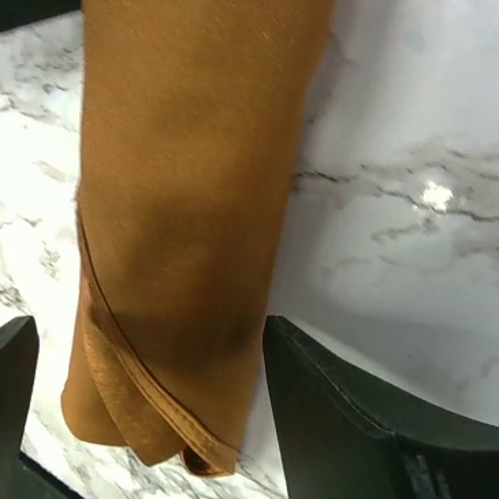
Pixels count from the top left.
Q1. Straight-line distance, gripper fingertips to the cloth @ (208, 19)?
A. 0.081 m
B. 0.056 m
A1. A

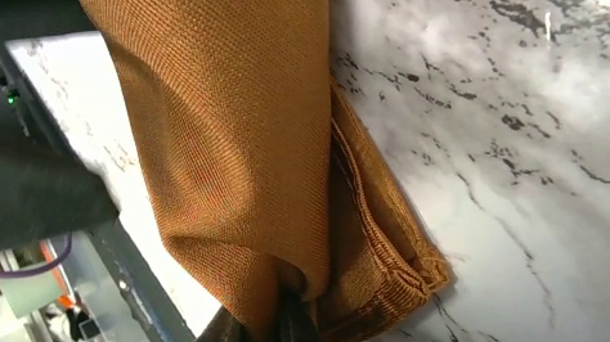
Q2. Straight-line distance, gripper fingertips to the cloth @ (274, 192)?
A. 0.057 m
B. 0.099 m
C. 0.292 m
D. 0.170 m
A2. A

